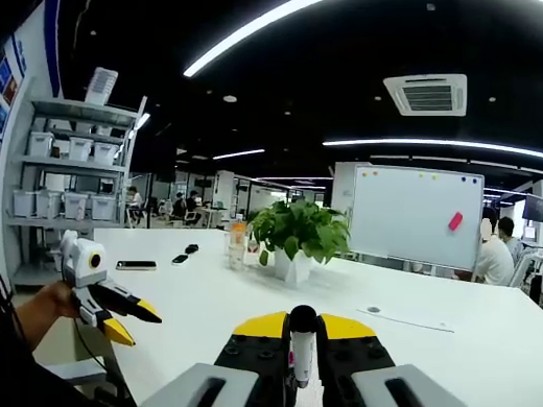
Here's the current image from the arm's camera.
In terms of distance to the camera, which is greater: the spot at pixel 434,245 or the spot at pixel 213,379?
The spot at pixel 434,245

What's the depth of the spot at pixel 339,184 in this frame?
About 469.9 centimeters

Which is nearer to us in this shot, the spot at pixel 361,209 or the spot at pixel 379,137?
The spot at pixel 361,209

